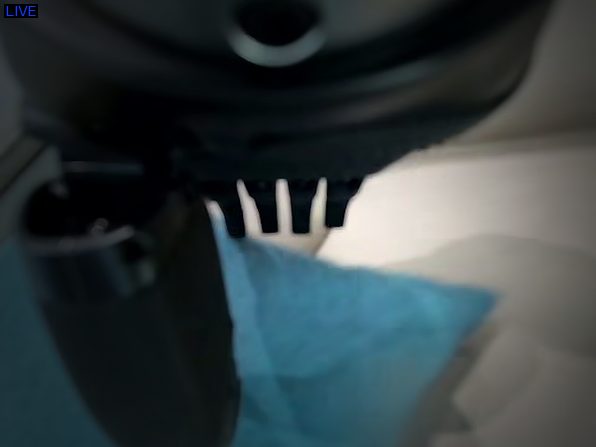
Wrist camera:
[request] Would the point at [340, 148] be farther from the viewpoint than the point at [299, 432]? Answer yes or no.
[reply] no
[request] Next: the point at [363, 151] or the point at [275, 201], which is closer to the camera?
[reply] point at [363, 151]
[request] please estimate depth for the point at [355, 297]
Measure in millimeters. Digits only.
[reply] 155
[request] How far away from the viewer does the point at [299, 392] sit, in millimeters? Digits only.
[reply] 135
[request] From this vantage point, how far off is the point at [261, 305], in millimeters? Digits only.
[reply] 144
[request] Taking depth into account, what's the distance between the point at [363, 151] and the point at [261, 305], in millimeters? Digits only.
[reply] 105
